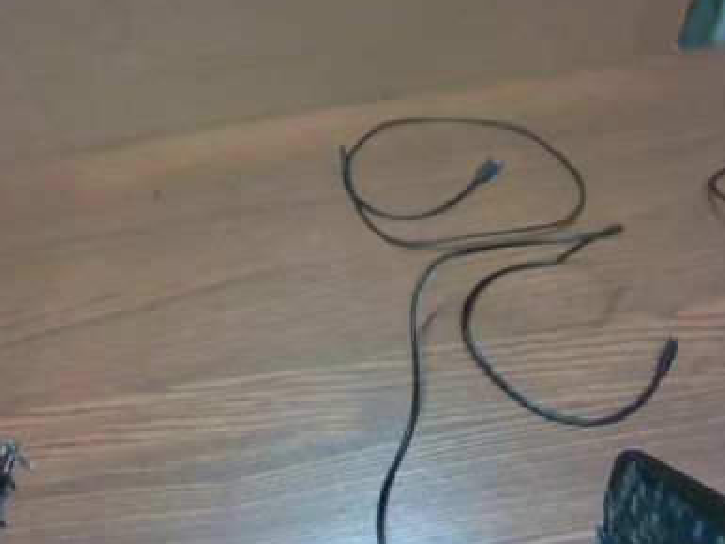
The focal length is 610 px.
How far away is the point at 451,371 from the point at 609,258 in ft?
0.626

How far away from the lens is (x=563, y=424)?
48.5cm

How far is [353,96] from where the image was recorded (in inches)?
30.12

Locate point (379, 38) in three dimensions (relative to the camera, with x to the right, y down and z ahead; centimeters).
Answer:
(1.9, -27.3, 71.1)

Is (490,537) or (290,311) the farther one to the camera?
(290,311)

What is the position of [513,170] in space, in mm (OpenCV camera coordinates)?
(159, -109, 667)

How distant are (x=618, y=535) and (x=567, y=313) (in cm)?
47.1

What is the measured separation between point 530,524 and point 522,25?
0.552m

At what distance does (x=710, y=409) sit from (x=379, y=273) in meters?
0.287

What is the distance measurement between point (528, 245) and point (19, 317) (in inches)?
20.06

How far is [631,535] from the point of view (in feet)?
0.308

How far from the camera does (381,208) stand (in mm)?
647

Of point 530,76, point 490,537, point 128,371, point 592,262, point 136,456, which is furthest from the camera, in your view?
point 530,76

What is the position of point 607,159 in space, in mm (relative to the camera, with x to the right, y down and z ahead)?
(258, -120, 667)

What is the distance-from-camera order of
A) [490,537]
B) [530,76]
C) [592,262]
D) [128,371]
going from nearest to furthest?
[490,537] → [128,371] → [592,262] → [530,76]

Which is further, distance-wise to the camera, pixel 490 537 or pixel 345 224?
pixel 345 224

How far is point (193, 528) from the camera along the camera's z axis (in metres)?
0.453

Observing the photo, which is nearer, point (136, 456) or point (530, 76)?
point (136, 456)

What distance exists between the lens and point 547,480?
0.460 m

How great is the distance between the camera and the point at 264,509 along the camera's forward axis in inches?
18.07

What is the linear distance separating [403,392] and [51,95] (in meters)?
0.547

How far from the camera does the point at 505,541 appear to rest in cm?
43.5

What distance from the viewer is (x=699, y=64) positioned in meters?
0.756
